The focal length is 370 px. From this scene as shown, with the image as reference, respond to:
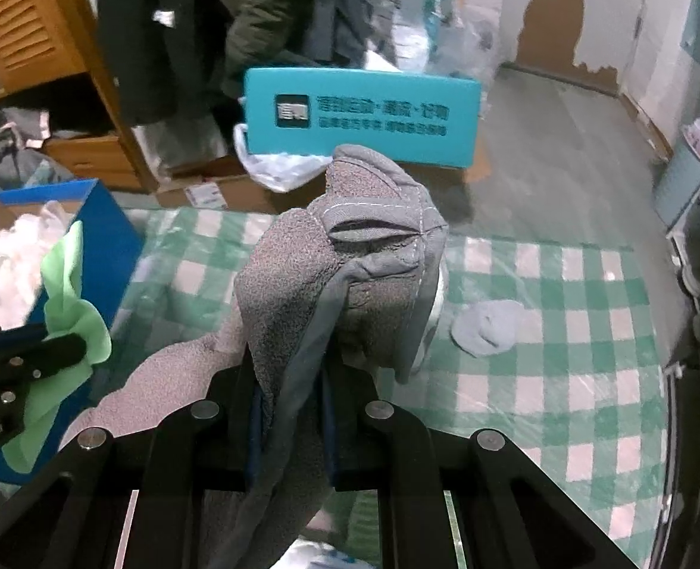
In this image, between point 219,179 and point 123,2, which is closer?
point 123,2

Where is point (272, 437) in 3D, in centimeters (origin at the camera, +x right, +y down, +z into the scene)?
(-2.1, 4.5, 9.9)

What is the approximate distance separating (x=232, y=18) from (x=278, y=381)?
2.107 ft

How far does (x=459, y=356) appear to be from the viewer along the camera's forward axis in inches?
13.00

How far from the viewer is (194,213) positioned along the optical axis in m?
0.38

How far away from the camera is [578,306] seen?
0.34m

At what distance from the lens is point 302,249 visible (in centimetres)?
10.5

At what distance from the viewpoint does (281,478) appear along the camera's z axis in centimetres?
10.4

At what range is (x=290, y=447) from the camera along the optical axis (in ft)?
0.34

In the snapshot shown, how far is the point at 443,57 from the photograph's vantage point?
1.467 ft

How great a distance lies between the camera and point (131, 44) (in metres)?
0.43

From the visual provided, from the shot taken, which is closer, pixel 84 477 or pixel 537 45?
pixel 84 477

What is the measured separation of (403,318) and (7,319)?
0.33 meters

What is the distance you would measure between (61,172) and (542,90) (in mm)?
1767

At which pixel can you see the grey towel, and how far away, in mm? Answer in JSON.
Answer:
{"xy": [366, 244], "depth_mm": 108}

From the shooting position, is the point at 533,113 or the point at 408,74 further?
the point at 533,113

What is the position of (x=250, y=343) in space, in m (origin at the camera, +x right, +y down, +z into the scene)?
(-0.028, 0.017, 0.100)

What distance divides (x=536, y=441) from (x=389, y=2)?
54.7 centimetres
